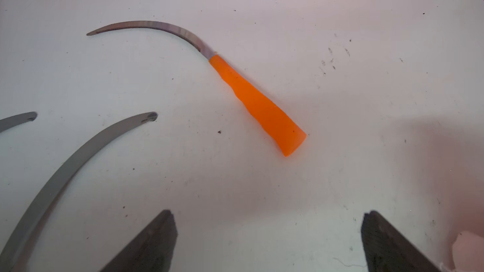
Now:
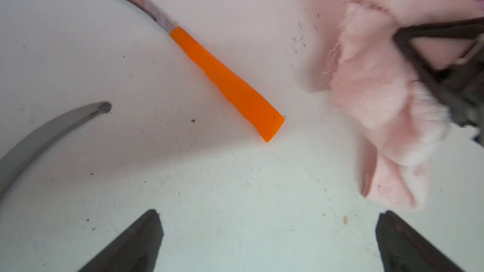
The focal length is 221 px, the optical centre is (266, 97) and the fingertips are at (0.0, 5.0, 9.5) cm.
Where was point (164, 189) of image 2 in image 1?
[186, 190]
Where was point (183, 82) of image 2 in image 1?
[215, 99]
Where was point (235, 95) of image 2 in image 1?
[257, 109]
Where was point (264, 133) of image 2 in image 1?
[284, 147]
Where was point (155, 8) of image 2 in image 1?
[200, 41]
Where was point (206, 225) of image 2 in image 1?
[219, 233]
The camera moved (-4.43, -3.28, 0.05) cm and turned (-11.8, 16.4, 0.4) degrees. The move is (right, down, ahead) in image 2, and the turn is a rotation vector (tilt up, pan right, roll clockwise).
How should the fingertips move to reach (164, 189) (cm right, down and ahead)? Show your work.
Same point in image 1: (186, 190)
Lens distortion: small
Corrected for the turn = (186, 190) rotated by (11.8, -16.4, -0.4) degrees = (113, 151)
Parallax in x = 113 − 164 = -51 px
Pixels from centre = 113 − 266 = -153 px
Depth = (focal length × move right − pixels from centre × move ahead) / parallax = (221 × (-4.43) − (-153) × 0.05) / (-51) = (-979.03 − (-7.65)) / (-51) = -971.38 / (-51) = 19.0 cm
Right of the camera ≈ -8.8 cm
Down from the camera ≈ 7.4 cm
From the fingertips = (right, down, depth) − fingertips = (-8.8, 7.4, 19.0) − (0.0, 5.0, 9.5) = (-8.8, 2.4, 9.5) cm
Would closing now pinch that exact spot? no
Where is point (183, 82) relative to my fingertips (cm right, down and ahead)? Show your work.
Same point in image 1: (215, 99)
Lens distortion: small
Corrected for the turn = (215, 99) rotated by (11.8, -16.4, -0.4) degrees = (139, 51)
Parallax in x = 139 − 183 = -44 px
Pixels from centre = 139 − 266 = -127 px
Depth = (focal length × move right − pixels from centre × move ahead) / parallax = (221 × (-4.43) − (-127) × 0.05) / (-44) = (-979.03 − (-6.35)) / (-44) = -972.68 / (-44) = 22.1 cm
Right of the camera = (x − centre x) × depth / focal length = (183 − 266) × 22.1 / 221 = -8.3 cm
Down from the camera = (y − centre y) × depth / focal length = (82 − 97) × 22.1 / 221 = -1.5 cm
From the fingertips = (right, down, depth) − fingertips = (-8.3, -1.5, 22.1) − (0.0, 5.0, 9.5) = (-8.3, -6.5, 12.6) cm
Would closing now pinch that exact spot? no
